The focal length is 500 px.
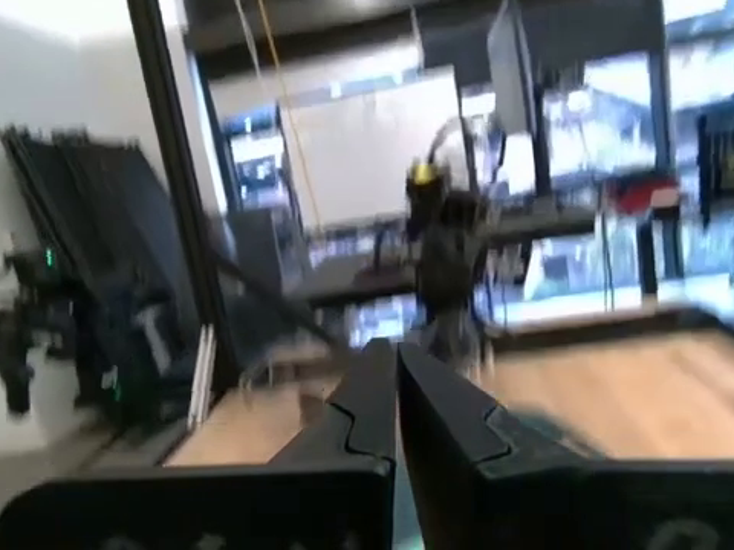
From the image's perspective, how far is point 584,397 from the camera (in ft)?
1.882

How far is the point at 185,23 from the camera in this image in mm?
3333

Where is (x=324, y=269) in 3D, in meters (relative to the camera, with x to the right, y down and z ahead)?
(-0.118, -0.015, 1.389)

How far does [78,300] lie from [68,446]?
91.54 inches

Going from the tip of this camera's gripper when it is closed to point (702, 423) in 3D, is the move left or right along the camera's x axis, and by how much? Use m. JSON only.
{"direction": "right", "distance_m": 0.318}

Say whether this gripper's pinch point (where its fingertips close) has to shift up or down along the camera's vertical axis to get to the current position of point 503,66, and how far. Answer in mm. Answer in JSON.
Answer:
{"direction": "up", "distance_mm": 552}

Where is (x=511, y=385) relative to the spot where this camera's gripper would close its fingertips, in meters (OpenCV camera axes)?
(0.176, 0.123, 0.527)

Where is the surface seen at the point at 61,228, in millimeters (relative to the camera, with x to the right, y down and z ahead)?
(-1620, -248, 2581)

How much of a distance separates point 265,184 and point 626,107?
2495 millimetres

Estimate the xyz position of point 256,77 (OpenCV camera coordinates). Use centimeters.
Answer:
(-75.9, -135.4, 336.2)

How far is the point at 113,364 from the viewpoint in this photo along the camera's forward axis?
32.91 inches

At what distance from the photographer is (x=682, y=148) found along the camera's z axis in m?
3.292

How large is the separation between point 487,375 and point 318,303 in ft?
1.863

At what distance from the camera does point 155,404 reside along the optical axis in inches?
32.06

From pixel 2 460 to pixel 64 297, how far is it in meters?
2.510

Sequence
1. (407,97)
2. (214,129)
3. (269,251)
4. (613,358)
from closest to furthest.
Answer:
(613,358), (269,251), (407,97), (214,129)

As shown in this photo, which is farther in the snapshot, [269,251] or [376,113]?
[376,113]

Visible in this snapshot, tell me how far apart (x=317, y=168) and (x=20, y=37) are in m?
1.813

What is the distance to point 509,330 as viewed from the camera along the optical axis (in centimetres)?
79.2

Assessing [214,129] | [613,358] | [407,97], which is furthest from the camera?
[214,129]

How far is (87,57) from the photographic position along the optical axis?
3128mm

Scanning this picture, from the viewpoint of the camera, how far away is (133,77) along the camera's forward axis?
3.244m

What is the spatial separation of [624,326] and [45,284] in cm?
86.5

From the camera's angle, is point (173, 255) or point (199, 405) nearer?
point (199, 405)

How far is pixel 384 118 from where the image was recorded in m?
3.176

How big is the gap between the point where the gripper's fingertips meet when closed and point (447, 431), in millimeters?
41
